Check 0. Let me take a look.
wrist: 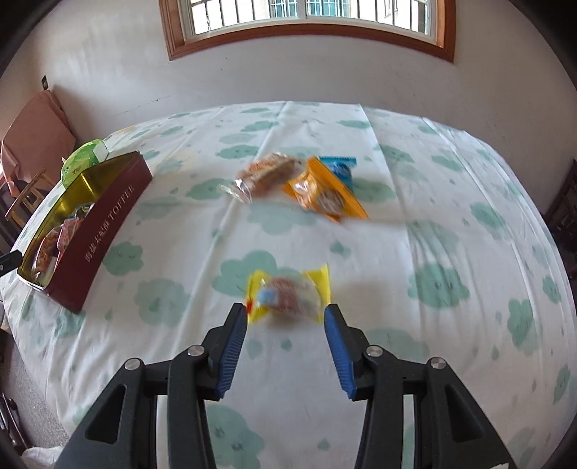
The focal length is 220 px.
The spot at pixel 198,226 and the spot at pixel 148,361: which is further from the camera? I think the spot at pixel 198,226.
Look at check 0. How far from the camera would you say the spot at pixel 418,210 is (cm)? 20.9 centimeters, roughly.
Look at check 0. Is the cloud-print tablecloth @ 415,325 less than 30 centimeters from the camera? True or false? true
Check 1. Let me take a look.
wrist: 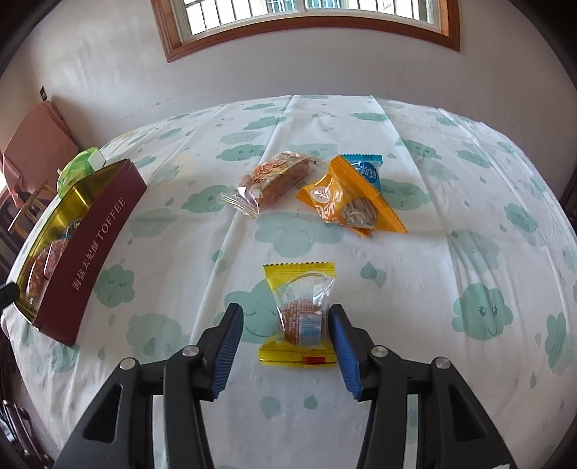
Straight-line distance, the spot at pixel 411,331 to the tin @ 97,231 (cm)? Around 29.3 centimeters.
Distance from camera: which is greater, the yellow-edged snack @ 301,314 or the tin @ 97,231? My answer is the tin.
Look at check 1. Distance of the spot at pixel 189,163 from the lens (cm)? That's 27.3 centimeters.
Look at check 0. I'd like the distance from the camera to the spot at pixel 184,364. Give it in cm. About 6.5 centimeters.
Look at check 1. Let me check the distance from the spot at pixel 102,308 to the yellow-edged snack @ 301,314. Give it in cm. Straight line: 18.4 centimeters.
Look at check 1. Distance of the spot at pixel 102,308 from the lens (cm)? It's about 14.9 centimeters away.
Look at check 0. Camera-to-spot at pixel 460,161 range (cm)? Maybe 28.1 centimeters.
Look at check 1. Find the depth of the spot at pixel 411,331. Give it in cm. Depth: 11.4 centimeters.
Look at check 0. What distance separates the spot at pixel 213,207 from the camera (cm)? About 22.8 centimeters.
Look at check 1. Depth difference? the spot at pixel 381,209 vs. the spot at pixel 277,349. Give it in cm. Roughly 2.4 centimeters.
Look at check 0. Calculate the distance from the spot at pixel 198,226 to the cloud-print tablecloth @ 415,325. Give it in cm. approx 21.4 centimeters
